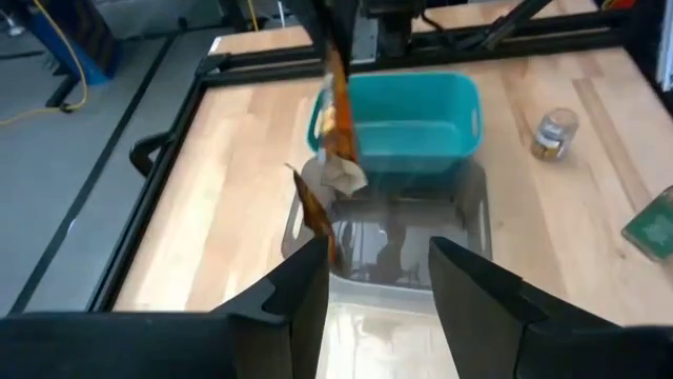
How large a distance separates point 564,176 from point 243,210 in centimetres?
42.3

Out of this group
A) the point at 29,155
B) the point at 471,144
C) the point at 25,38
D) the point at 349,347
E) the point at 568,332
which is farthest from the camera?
the point at 25,38

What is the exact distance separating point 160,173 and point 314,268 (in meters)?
0.533

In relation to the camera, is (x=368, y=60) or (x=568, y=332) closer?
(x=568, y=332)

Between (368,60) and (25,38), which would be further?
(25,38)

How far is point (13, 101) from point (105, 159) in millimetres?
1383

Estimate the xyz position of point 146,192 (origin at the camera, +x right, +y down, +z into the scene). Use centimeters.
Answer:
(-29.2, -0.2, 51.2)

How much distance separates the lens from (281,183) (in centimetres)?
49.5

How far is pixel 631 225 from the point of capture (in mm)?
356

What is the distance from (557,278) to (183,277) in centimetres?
43.7

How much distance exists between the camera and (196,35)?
2785mm

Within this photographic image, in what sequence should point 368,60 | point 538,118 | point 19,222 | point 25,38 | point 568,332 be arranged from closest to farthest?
point 568,332
point 538,118
point 368,60
point 19,222
point 25,38

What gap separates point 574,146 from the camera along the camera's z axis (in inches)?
17.52

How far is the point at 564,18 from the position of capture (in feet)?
1.888

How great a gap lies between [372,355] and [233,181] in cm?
31.4

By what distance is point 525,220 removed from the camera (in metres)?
0.398

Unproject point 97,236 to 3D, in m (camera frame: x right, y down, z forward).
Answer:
(-1.233, 0.218, 1.716)

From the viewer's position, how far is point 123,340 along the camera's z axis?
1.40 inches

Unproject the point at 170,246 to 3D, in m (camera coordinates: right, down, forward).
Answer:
(-0.231, 0.073, 0.465)

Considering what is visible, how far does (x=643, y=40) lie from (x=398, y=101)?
0.397 meters

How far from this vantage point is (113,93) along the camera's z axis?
248.1 centimetres

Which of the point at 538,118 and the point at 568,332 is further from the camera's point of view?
the point at 538,118

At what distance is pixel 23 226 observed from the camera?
1.844 meters
